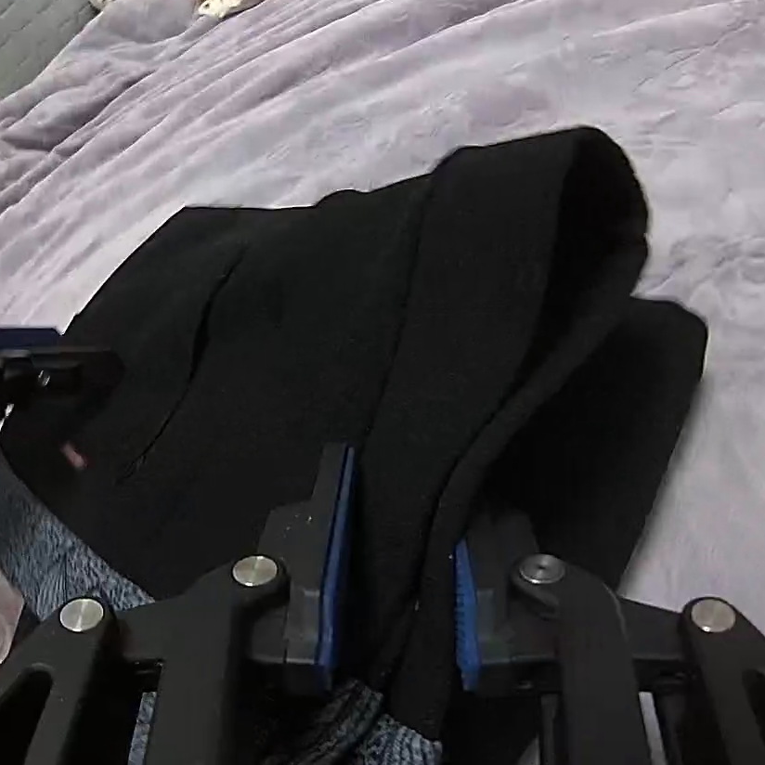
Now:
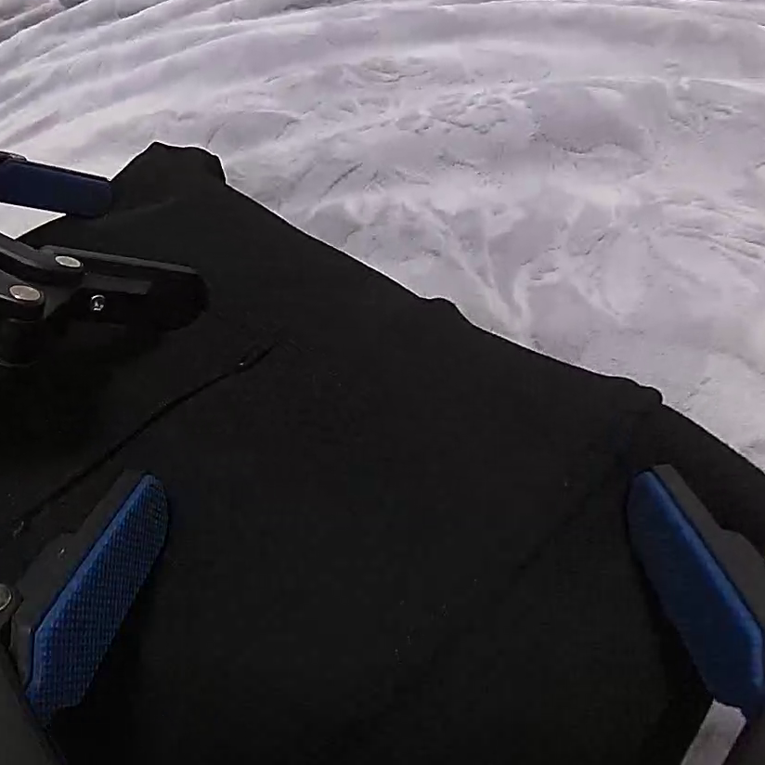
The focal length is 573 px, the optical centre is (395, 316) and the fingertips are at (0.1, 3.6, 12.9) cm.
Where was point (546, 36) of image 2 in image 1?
[465, 51]
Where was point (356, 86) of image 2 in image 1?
[336, 138]
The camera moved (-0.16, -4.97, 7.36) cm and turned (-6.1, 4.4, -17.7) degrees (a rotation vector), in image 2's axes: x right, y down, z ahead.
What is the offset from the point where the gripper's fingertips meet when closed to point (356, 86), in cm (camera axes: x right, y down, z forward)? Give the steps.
Match in image 1: (336, 138)
Lens distortion: too large to triangulate
Depth ≈ 28.6 cm
Right of the camera ≈ -2.1 cm
Down from the camera ≈ -12.2 cm
Offset = (right, down, depth) - fingertips = (-2.1, -12.2, 28.6) - (0.1, 3.6, 12.9) = (-2.2, -15.8, 15.7) cm
Would the fingertips close on that exact spot? no
